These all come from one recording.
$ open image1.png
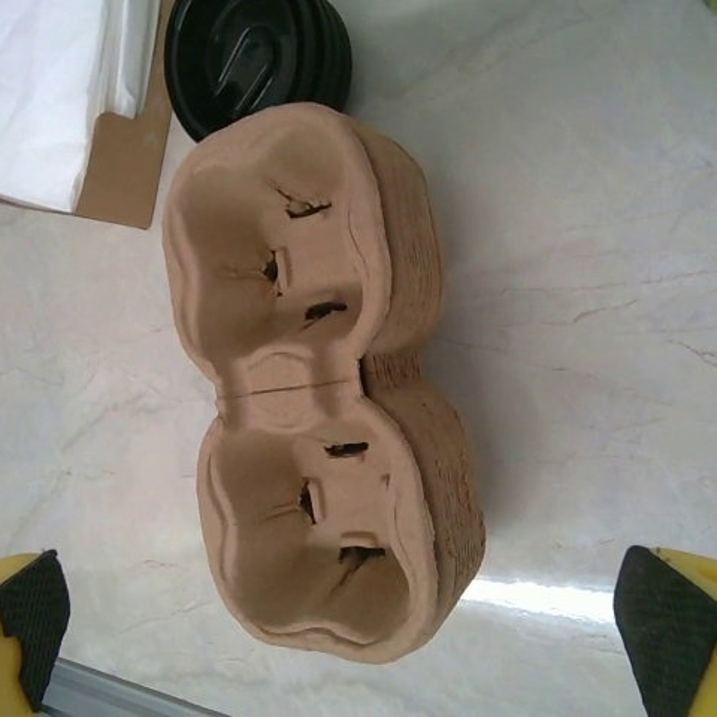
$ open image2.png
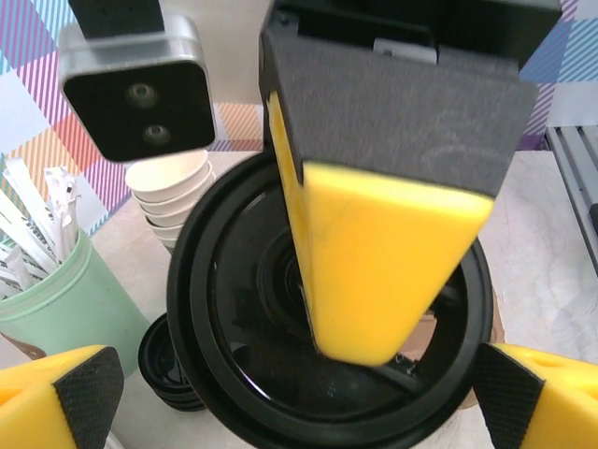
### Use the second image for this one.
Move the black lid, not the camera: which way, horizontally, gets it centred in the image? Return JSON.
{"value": "right"}

